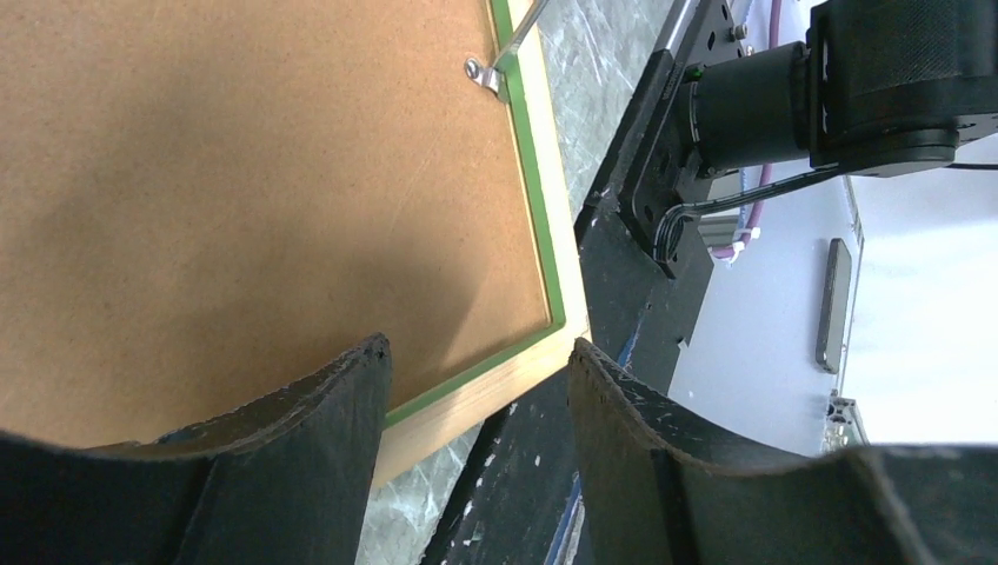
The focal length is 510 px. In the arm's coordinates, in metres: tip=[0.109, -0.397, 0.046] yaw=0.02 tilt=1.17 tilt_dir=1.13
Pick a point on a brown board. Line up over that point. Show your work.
Brown board: at (265, 197)
Going straight down, the gripper lands at: (427, 342)
Offset right in the image ≈ -0.055 m
Offset up in the image ≈ 0.037 m
Image right, in the arm's axes = (cos(yaw), sin(yaw)) = (cos(0.02), sin(0.02)) = (1.000, 0.020)
Image up, in the arm's axes = (-sin(yaw), cos(yaw)) = (-0.020, 1.000)
Move = offset right × image right + offset up × image up = -0.055 × (1.000, 0.020) + 0.037 × (-0.020, 1.000) = (-0.056, 0.036) m
Target = tip + move = (0.109, -0.397) + (-0.056, 0.036) = (0.053, -0.361) m
Length of the move = √((-0.056)² + 0.036²) = 0.067 m
Lined up before moving (within 0.02 m)? 0.067 ≥ 0.02, so no
